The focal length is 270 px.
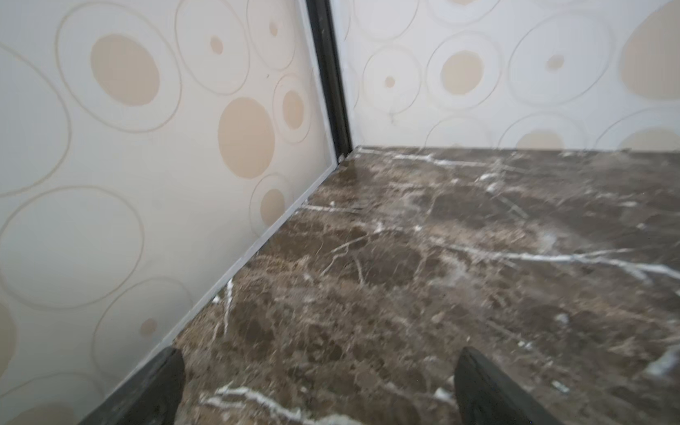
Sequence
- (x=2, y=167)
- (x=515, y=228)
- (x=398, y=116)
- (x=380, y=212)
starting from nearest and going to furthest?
(x=2, y=167) → (x=515, y=228) → (x=380, y=212) → (x=398, y=116)

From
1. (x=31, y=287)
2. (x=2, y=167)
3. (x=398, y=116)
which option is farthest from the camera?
(x=398, y=116)

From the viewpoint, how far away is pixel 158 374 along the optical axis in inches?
3.04

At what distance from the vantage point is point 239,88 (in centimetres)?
35.6

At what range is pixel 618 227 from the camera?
0.27 m

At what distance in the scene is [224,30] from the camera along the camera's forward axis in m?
0.33

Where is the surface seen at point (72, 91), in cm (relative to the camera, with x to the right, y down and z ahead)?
(-22.5, -9.5, 21.1)

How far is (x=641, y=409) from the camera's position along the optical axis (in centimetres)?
16.7

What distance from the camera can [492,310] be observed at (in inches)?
8.88

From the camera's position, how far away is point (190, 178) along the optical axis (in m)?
0.31

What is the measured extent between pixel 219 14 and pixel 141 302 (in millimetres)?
324

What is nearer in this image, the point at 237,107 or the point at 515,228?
the point at 515,228

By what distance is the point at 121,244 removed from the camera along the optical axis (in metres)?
0.26

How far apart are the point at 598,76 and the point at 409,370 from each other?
0.42m

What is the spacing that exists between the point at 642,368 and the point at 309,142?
17.84 inches

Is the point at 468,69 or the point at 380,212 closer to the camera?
the point at 380,212

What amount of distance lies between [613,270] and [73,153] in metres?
0.45

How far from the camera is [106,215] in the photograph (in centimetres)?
24.2

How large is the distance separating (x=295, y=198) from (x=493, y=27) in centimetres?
37.4

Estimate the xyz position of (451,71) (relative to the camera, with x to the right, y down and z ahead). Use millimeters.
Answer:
(170, -204, 436)

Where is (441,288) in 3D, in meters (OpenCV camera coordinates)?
(0.087, 0.062, 0.249)

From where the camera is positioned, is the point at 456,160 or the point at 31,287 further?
the point at 456,160

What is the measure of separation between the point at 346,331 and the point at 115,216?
9.47 inches
